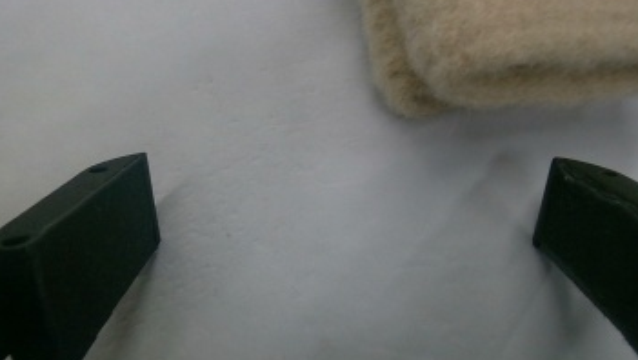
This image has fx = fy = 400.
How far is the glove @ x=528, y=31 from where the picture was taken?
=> About 7.6cm
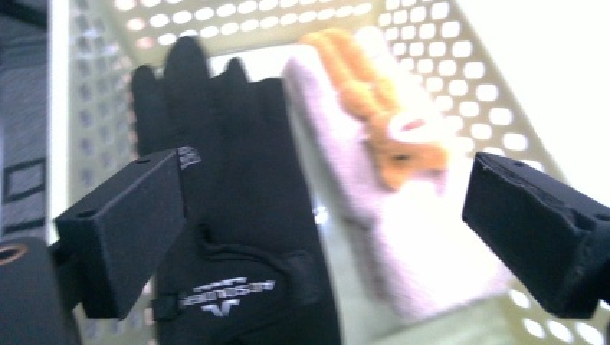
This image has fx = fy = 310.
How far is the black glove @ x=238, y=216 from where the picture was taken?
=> About 16.2cm
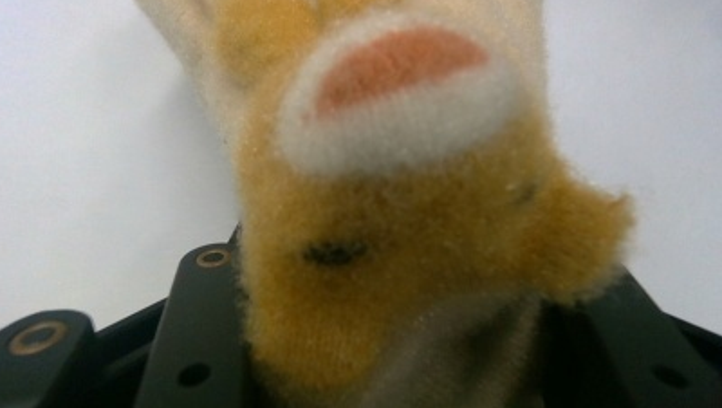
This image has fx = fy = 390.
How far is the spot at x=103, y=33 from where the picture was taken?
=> About 14.4cm
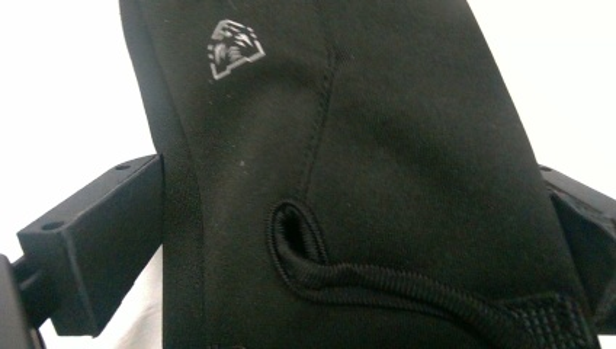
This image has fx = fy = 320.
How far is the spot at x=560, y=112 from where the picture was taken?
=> About 11.7cm
